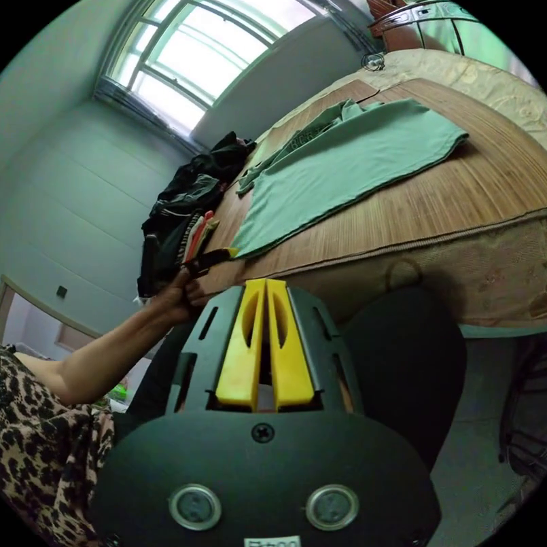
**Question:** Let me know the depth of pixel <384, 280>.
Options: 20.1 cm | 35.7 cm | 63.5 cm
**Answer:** 20.1 cm

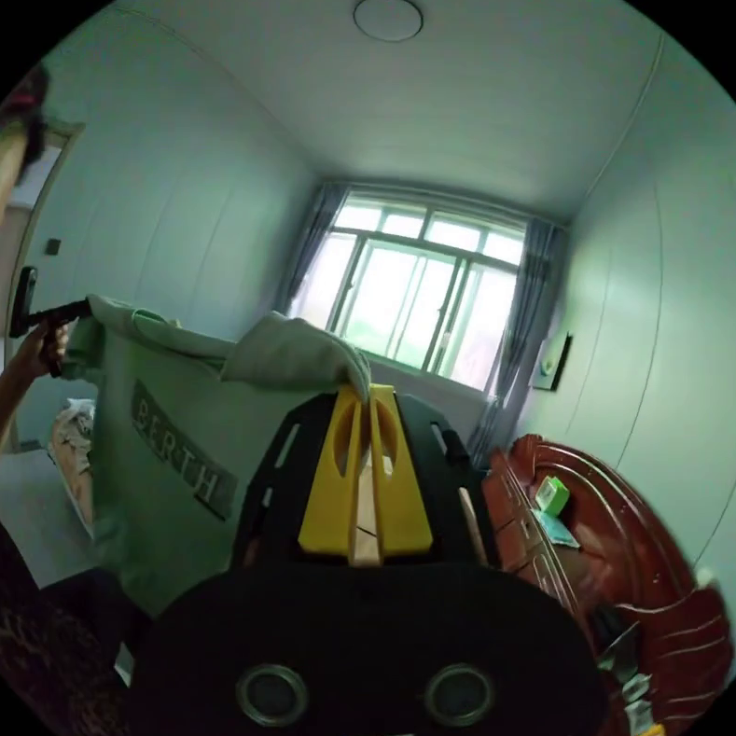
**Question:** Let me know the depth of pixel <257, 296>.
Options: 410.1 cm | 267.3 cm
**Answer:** 267.3 cm

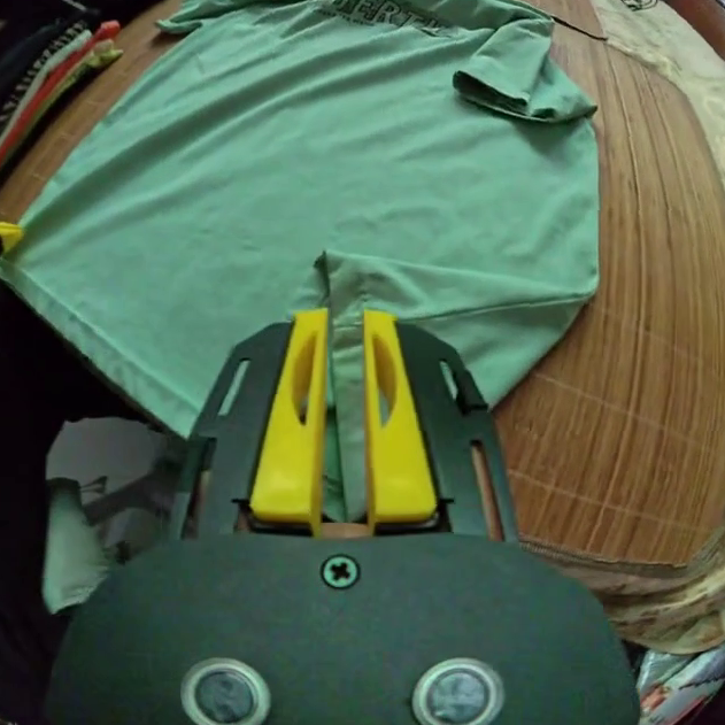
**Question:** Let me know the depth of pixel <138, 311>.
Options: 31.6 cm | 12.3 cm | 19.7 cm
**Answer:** 19.7 cm

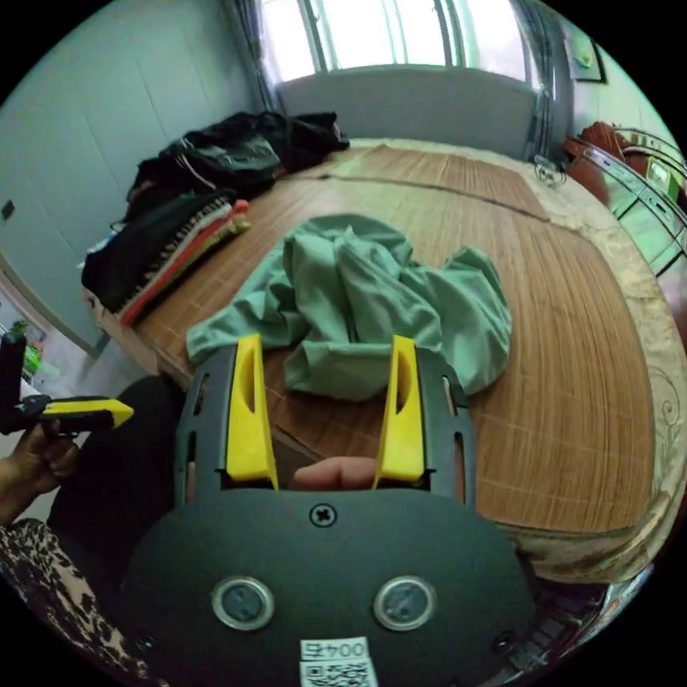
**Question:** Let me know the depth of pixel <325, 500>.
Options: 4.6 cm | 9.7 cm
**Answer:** 4.6 cm

